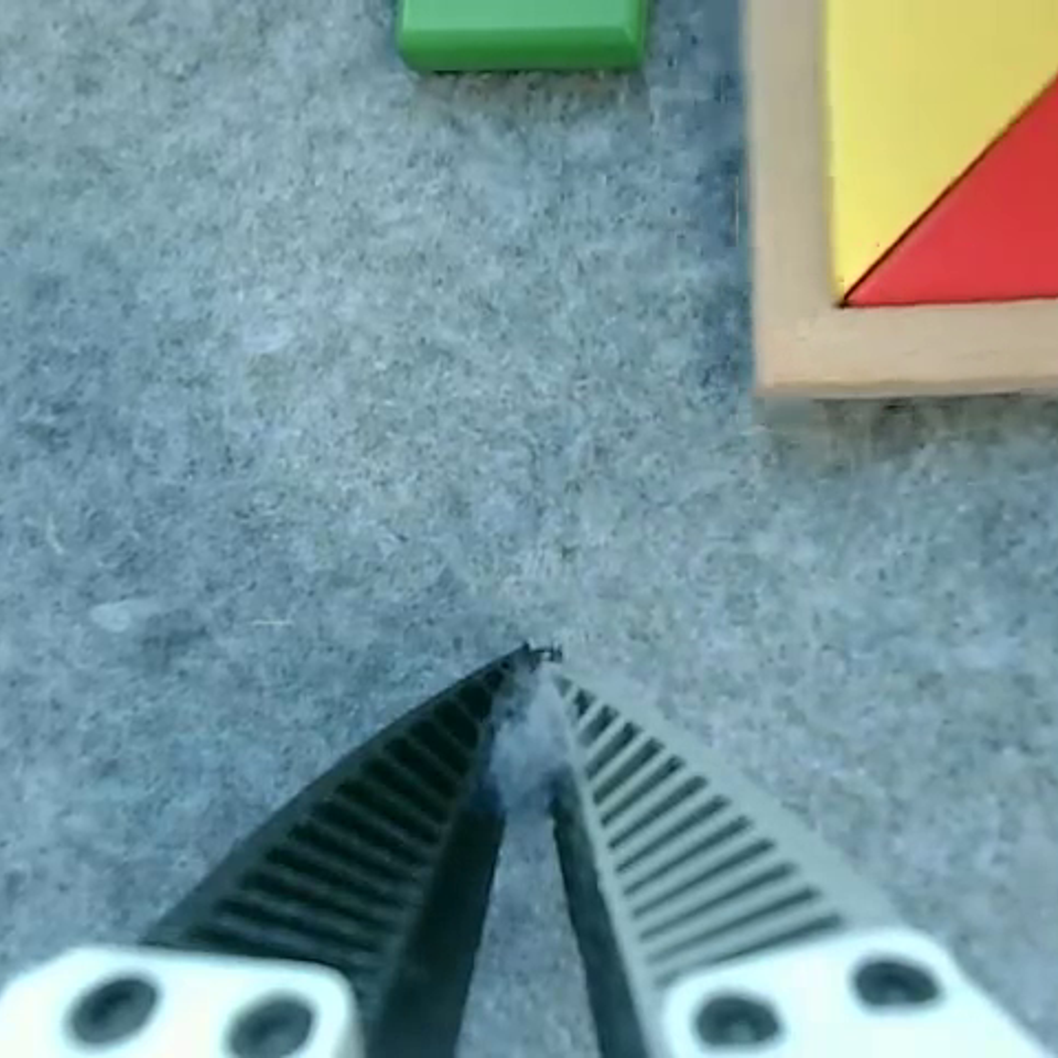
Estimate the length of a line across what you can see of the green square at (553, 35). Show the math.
True span ~ 3.5 cm
Edges: (397, 35), (644, 35)
Span in pixels = 644 - 397 = 247 px
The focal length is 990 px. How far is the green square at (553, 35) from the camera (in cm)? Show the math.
Depth = focal length * true span / span in pixels = 990 * 3.5 / 247 = 14.0 cm
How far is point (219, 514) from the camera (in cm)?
15.0
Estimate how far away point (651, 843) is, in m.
0.092
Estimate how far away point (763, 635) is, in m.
0.133
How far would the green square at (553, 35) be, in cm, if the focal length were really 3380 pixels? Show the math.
Depth = focal length * true span / span in pixels = 3380 * 3.5 / 247 = 47.9 cm
